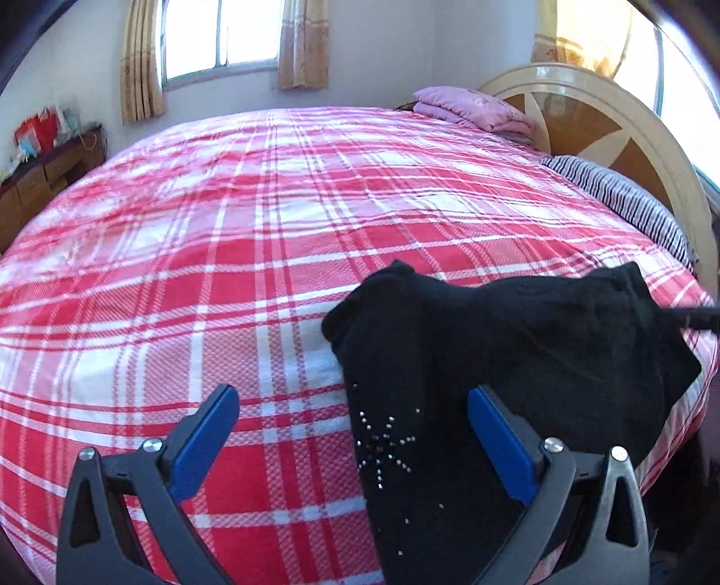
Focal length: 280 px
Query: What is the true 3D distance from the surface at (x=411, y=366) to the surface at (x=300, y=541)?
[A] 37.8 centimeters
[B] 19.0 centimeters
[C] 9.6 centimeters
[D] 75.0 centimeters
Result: [C]
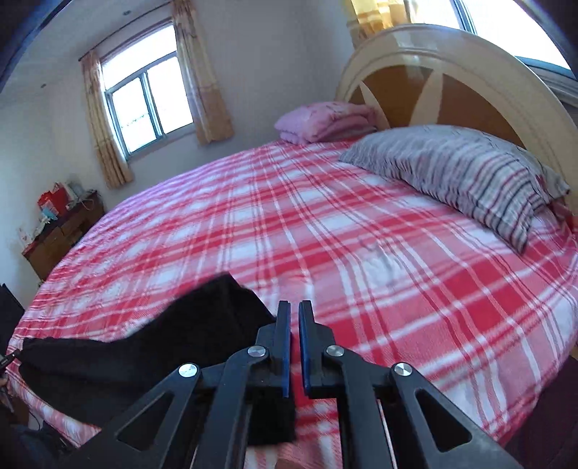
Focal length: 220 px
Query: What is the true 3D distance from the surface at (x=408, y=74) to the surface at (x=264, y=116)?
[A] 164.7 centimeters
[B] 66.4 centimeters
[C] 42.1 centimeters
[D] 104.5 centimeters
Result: [A]
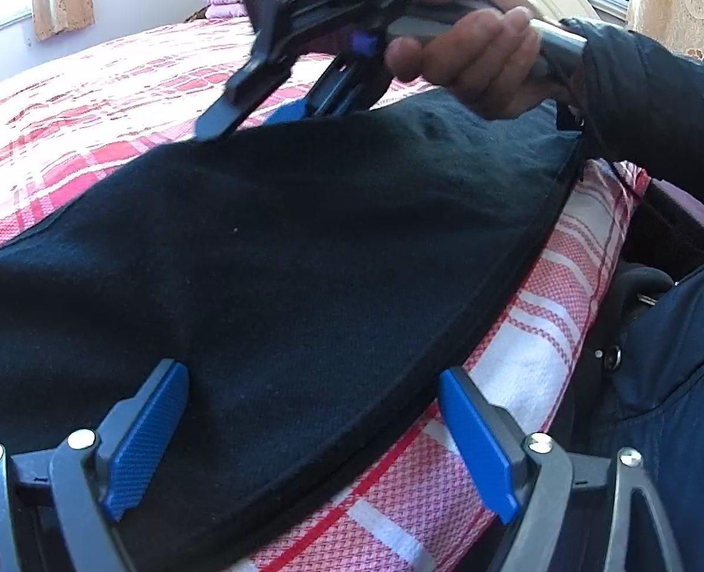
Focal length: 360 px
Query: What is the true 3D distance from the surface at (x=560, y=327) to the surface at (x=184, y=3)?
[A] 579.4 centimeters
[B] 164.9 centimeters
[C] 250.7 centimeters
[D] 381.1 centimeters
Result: [C]
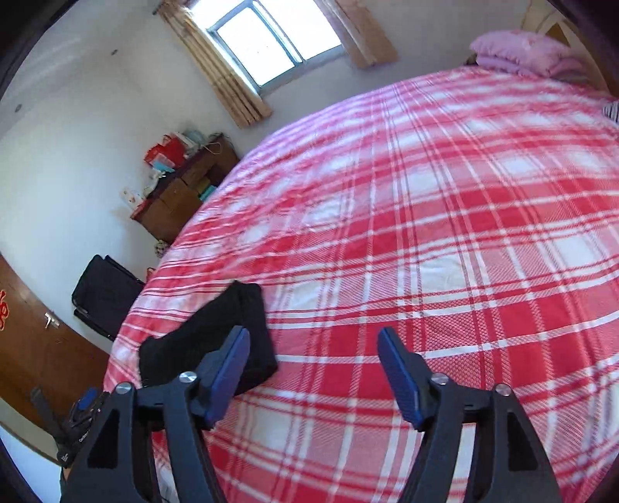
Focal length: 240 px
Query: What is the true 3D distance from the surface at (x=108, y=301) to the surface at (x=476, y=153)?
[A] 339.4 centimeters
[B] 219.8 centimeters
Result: [B]
